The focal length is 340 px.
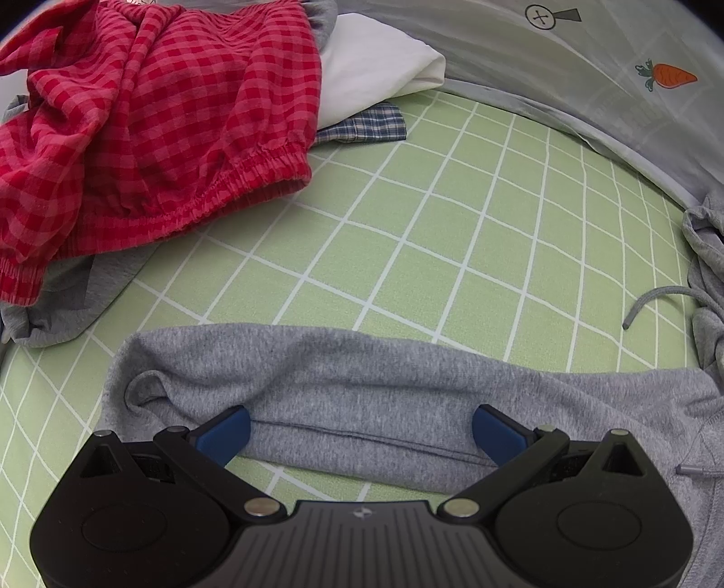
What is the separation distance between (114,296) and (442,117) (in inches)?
11.52

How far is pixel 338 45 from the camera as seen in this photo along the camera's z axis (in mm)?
203

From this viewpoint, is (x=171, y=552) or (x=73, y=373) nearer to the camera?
(x=171, y=552)

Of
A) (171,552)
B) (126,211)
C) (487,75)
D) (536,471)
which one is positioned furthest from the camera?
(487,75)

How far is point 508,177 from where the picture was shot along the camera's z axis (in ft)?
0.72

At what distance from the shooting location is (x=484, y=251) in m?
0.19

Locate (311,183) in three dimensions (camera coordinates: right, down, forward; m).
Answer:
(-0.033, -0.099, 0.212)

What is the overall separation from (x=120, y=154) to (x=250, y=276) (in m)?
0.10

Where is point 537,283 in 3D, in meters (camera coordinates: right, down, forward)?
(0.106, -0.027, 0.182)

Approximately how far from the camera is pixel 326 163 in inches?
8.66

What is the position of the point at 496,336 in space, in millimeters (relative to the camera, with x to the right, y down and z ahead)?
(71, 4, 169)

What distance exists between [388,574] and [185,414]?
125mm

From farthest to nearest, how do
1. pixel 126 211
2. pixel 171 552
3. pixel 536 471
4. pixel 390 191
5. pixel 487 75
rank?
pixel 487 75 → pixel 390 191 → pixel 126 211 → pixel 536 471 → pixel 171 552

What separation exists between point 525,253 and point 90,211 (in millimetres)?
263

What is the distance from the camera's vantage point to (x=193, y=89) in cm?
14.2

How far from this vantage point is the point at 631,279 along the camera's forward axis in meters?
0.19

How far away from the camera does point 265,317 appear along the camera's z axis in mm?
172

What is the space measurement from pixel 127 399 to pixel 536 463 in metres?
0.15

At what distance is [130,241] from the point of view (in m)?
0.16

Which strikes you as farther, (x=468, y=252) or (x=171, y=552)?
(x=468, y=252)

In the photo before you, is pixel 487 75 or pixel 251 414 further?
pixel 487 75

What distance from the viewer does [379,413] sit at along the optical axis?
0.478ft

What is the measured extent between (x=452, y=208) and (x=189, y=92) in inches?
7.09
